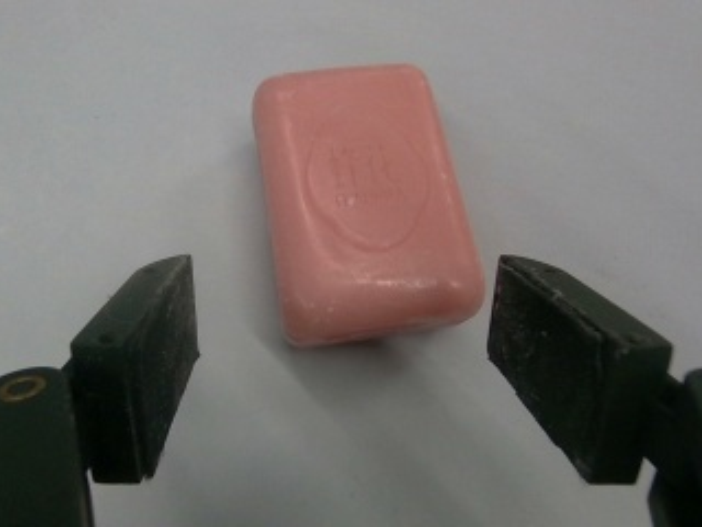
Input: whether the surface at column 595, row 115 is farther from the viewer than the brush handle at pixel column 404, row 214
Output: No brush handle in view.
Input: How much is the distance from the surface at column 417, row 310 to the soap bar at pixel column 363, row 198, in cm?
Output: 3.1
